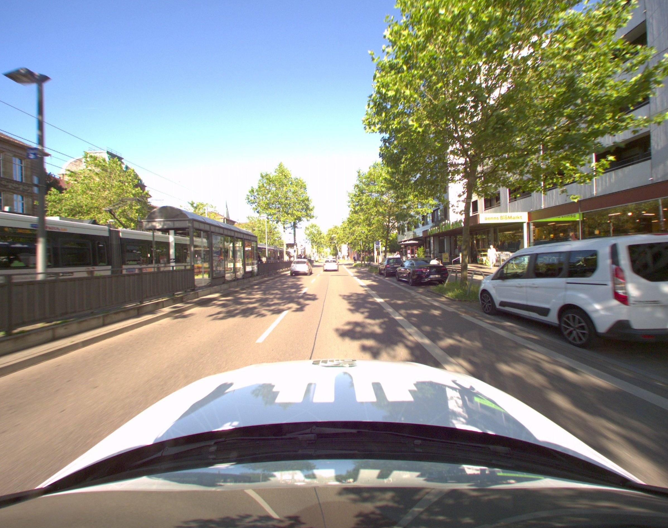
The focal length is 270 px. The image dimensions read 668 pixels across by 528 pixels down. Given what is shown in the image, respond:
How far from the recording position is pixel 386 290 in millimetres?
12782

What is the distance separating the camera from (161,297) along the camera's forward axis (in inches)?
319

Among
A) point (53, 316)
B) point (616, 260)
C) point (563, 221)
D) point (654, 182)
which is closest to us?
point (616, 260)

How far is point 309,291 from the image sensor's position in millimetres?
12462

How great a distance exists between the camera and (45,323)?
15.7 feet

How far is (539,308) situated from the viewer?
17.8 feet

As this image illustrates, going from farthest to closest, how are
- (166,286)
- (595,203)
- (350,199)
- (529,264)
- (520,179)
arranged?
1. (350,199)
2. (595,203)
3. (520,179)
4. (166,286)
5. (529,264)

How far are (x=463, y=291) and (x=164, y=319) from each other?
9.51 metres

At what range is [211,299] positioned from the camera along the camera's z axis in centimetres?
974

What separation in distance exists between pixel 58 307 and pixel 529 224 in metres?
23.7

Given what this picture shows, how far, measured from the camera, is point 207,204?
192ft

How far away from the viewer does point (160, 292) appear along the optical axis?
7763mm

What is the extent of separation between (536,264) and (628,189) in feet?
50.2

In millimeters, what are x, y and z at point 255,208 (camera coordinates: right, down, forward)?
(-9184, -6358, 31139)

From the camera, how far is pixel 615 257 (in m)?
4.11

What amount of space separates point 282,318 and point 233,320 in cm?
120

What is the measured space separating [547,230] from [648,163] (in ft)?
43.6

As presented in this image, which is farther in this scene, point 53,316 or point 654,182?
point 654,182

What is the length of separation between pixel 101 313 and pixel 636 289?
9.63 m

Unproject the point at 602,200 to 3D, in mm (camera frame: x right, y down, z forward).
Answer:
(13683, -3226, 13888)

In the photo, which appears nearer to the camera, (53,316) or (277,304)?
(53,316)

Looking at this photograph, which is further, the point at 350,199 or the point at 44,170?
the point at 350,199

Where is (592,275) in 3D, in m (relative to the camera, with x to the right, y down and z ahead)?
(4.10, 0.17, 4.36)
